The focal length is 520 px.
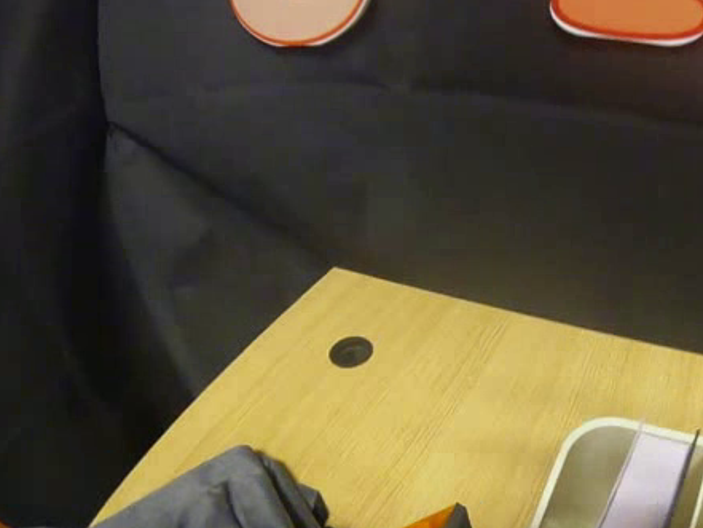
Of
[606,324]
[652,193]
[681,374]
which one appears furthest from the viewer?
[606,324]

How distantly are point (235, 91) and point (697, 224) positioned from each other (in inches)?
22.89

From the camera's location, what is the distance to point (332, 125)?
22.51 inches

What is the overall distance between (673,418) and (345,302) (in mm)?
470

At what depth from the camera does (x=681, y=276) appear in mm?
417

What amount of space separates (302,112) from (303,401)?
375 mm

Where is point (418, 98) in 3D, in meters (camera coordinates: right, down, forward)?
(0.053, -0.182, 0.475)

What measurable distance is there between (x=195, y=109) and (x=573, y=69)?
0.556 meters

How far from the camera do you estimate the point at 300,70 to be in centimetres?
54.7

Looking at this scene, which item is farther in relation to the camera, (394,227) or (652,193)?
(394,227)

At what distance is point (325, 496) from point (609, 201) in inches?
16.75

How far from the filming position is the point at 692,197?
1.167 feet

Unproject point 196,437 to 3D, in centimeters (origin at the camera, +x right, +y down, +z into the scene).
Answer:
(-21.1, 22.3, 57.9)

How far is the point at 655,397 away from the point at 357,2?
0.554 m

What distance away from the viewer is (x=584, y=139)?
1.283ft

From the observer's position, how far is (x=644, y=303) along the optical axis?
0.473 meters

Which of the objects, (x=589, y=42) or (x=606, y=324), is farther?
(x=606, y=324)

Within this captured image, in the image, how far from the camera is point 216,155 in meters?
0.759

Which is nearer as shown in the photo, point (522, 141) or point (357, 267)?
point (522, 141)

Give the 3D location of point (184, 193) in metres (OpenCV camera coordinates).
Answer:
(-0.292, -0.129, 0.815)

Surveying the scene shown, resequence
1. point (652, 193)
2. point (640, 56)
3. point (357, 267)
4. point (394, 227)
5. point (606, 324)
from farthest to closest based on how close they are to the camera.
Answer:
point (357, 267) > point (394, 227) > point (606, 324) > point (652, 193) > point (640, 56)

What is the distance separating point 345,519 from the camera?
1.422 feet

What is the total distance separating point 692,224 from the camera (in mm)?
372
